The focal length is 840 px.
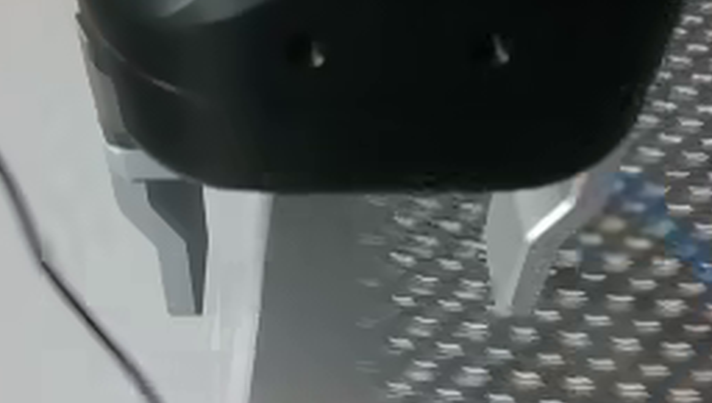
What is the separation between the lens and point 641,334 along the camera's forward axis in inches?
14.15

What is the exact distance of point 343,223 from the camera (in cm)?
38.5

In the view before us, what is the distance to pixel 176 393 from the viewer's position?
33.8 centimetres

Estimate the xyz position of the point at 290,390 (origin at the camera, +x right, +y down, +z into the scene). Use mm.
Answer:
(-26, 77, 340)

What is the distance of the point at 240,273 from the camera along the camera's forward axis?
370 millimetres

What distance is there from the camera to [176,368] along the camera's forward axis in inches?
13.57

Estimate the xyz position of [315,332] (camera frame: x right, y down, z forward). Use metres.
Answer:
(-0.017, 0.055, 0.355)

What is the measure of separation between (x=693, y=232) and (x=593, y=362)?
82mm

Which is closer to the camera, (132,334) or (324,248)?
(132,334)

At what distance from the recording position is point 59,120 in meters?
0.417

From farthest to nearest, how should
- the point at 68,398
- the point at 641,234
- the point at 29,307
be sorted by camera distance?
the point at 641,234 → the point at 29,307 → the point at 68,398

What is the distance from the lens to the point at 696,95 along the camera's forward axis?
17.07 inches

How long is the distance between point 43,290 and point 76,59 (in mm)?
136

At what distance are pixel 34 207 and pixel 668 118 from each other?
0.305 meters

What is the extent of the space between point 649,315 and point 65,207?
0.867 feet

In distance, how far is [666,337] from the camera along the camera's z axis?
1.179 ft

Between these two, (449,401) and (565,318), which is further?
(565,318)

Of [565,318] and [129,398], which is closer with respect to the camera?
[129,398]

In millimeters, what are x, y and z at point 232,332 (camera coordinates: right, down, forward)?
(-53, 56, 354)

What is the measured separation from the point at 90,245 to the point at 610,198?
0.781 feet

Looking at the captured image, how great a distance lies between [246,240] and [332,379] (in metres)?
0.078

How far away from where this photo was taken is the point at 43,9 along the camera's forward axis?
0.459 meters

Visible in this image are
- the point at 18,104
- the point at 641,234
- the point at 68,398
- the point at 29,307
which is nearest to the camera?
the point at 68,398
